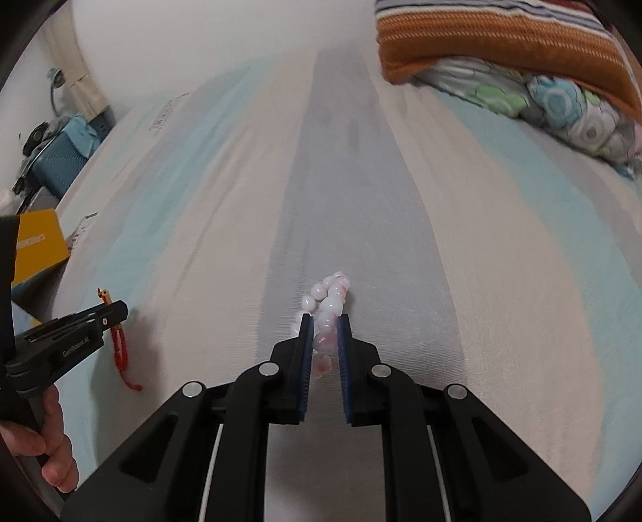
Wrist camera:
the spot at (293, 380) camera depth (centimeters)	7.3
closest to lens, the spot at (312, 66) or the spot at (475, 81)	spot at (475, 81)
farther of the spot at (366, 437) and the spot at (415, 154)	spot at (415, 154)
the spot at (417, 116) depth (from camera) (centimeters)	36.1
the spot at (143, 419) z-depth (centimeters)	13.7
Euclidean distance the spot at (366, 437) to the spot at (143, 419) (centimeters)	18.8
